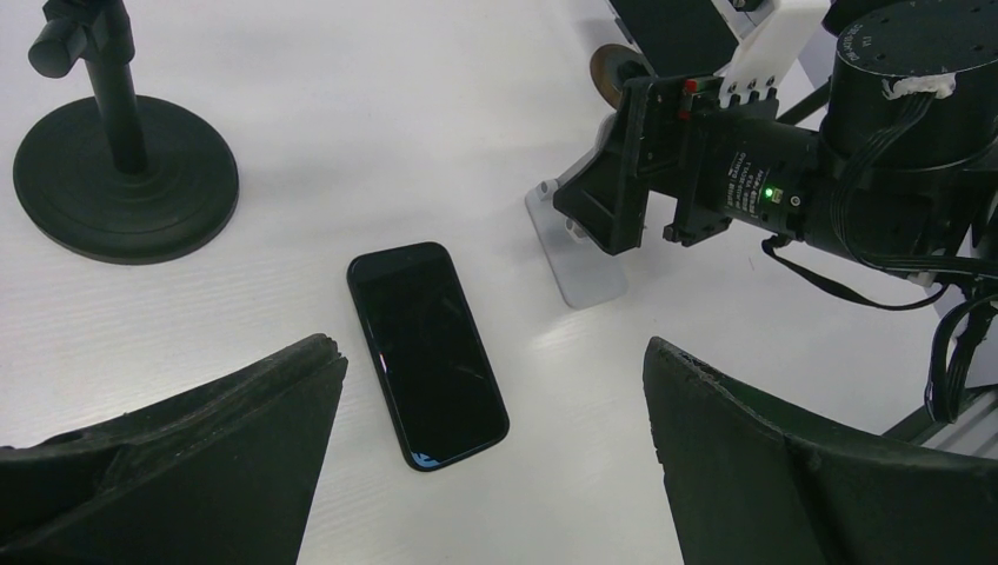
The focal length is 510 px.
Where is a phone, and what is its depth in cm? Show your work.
Pixel: (427, 353)
Edge pixels: (393, 248), (463, 458)
Size in the image = sqrt((463 - 393)**2 + (458 - 248)**2) = 221 px
Real size ~ 15.1 cm
Depth = focal length * real size / size in the image = 510 * 15.1 / 221 = 34.8 cm
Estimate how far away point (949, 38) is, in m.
0.181
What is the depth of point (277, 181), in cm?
35.3
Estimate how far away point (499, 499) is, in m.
0.343
